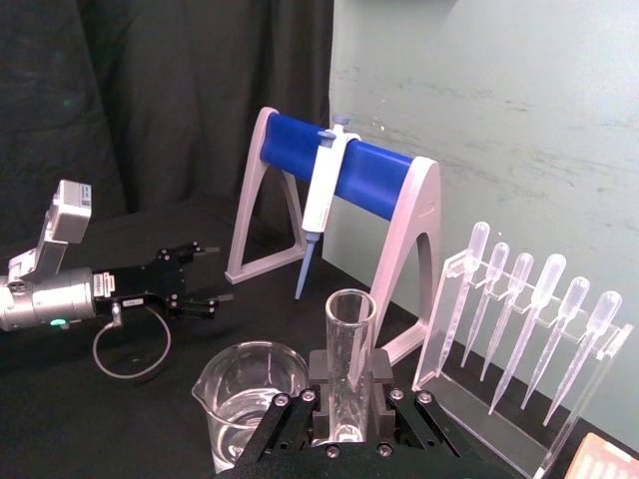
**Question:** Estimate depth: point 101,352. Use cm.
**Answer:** ~50.3 centimeters.

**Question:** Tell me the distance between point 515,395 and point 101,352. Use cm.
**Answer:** ~52.6 centimeters.

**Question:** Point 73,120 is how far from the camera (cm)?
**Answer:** ~69.5 centimeters.

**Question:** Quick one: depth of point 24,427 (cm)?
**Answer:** ~41.1 centimeters.

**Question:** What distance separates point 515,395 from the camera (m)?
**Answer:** ~0.482 meters.

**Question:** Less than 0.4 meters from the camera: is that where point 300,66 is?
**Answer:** No.

